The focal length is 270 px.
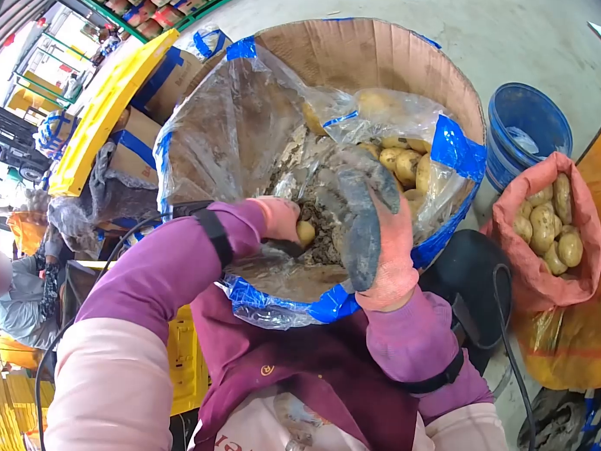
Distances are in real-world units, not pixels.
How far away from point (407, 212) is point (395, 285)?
6.5cm

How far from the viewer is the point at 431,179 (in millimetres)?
245

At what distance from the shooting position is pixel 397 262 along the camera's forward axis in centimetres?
21.0

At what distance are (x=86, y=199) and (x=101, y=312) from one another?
491 mm

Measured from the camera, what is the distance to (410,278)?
0.694ft

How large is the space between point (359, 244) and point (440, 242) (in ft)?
0.377

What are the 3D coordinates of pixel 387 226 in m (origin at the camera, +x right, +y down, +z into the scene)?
(0.071, 0.000, 0.209)

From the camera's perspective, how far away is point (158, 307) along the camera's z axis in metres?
0.238

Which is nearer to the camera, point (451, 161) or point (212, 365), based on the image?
point (451, 161)

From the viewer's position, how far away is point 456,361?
0.223 meters

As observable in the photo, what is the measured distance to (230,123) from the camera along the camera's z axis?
0.439 m

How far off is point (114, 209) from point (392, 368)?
0.706m

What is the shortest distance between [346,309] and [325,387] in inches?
3.36

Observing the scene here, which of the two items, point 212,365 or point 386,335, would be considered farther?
point 212,365

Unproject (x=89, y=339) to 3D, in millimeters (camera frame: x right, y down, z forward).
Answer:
(-173, 94, 153)

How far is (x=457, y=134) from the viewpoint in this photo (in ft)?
0.728

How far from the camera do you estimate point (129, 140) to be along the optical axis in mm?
564

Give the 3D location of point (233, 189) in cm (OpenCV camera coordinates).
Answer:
(-12.9, -7.0, 50.2)

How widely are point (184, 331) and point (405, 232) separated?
1.985ft

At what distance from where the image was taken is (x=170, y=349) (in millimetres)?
558
